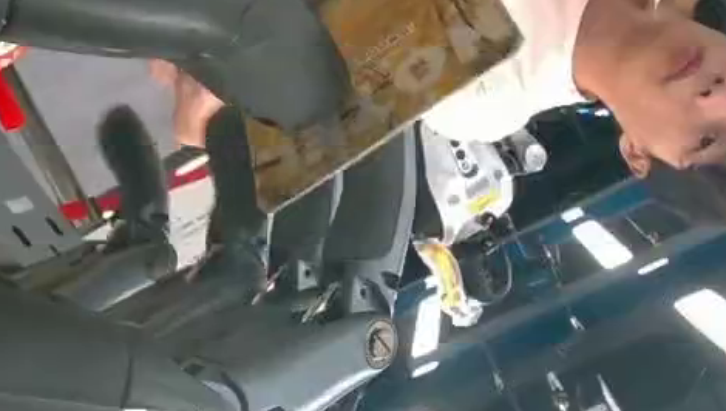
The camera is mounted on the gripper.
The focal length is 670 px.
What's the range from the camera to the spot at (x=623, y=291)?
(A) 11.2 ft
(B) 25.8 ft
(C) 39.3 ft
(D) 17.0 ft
(A) 11.2 ft
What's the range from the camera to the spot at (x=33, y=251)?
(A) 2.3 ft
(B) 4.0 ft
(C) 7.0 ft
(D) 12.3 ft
(B) 4.0 ft
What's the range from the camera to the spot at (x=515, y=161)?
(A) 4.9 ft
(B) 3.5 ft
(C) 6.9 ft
(C) 6.9 ft
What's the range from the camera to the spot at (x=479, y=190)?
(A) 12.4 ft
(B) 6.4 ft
(B) 6.4 ft
